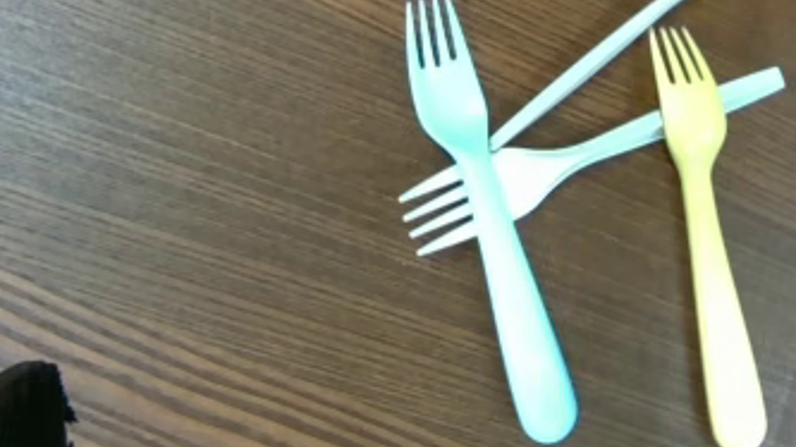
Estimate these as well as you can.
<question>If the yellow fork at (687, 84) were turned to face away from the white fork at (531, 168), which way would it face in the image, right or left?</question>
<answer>right</answer>
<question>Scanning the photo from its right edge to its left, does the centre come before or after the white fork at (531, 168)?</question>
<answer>after</answer>
